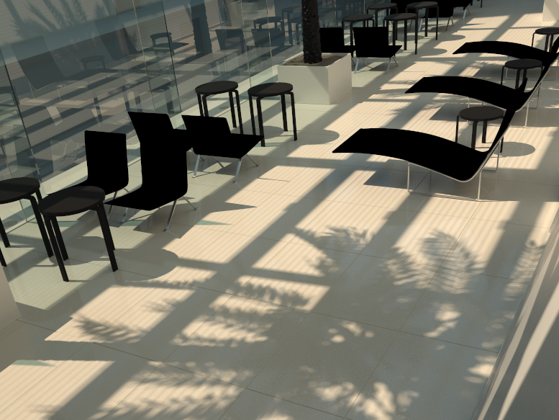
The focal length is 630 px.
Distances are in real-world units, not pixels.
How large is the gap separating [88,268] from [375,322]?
3.23 meters

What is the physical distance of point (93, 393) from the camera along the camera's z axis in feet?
15.6

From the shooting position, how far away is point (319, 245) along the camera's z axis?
264 inches

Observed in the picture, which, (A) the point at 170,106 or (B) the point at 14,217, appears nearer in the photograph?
(B) the point at 14,217

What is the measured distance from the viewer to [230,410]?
4.45 meters

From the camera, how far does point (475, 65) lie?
42.7ft

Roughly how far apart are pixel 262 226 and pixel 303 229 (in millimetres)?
494

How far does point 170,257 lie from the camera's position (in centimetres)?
676

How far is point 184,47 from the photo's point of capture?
10.5 m

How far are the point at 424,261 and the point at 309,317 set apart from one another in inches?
56.3

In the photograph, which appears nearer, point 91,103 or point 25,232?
point 25,232

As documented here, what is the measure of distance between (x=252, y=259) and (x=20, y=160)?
10.4 ft

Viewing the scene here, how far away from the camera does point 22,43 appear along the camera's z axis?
25.5 ft

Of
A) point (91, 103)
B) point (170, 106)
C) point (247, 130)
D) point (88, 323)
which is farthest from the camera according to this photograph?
point (247, 130)

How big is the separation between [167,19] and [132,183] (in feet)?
9.11

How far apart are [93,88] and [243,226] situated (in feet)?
10.5

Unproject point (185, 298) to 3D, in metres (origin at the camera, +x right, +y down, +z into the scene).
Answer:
(-0.91, 0.85, 5.95)

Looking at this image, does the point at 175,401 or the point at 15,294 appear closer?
the point at 175,401

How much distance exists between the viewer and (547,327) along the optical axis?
1.01m

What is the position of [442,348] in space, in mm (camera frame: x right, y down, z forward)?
(1299, 1092, 4910)

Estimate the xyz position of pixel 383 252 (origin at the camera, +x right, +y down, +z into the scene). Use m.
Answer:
(1.06, 0.44, 6.43)

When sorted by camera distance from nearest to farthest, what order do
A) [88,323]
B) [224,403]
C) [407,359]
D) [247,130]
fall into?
[224,403], [407,359], [88,323], [247,130]

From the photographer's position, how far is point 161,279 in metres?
6.36
